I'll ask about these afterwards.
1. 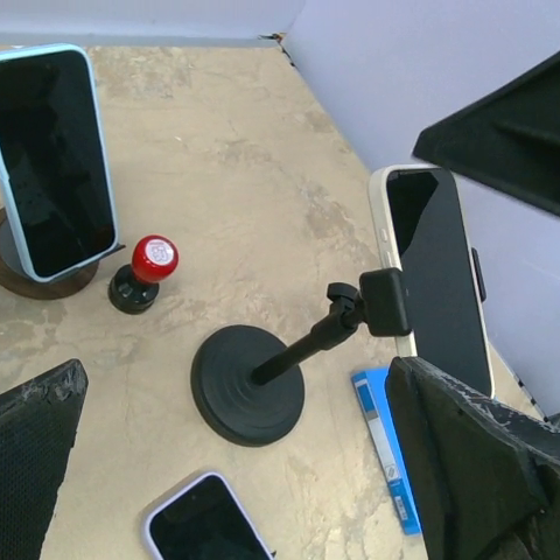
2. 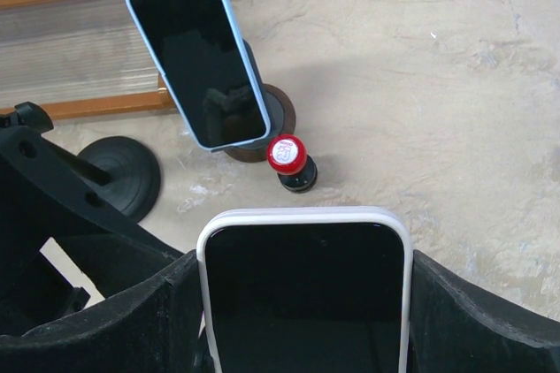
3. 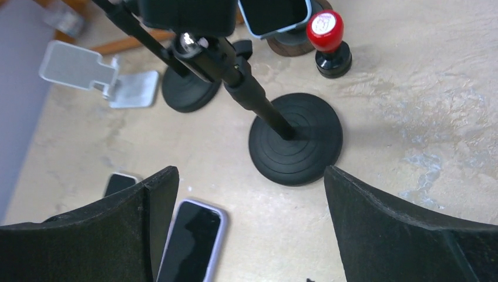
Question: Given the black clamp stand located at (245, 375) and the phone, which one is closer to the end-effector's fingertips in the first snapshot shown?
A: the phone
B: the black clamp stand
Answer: A

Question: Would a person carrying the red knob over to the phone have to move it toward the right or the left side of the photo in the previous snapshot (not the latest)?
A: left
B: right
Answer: A

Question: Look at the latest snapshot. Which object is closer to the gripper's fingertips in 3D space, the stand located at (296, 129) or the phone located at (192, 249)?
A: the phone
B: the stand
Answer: B

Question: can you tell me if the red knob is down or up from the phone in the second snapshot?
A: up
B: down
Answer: B

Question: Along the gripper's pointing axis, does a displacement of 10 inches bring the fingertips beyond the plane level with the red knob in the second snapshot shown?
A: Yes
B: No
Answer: A

